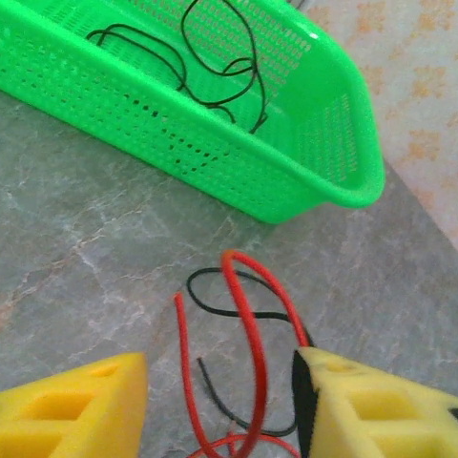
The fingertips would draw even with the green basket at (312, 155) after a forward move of 0.330 m.
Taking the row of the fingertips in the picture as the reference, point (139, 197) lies above it.
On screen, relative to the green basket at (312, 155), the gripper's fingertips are lower.
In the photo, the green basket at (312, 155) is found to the right of the gripper.
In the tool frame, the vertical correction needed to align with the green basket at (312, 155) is 0.031 m down.
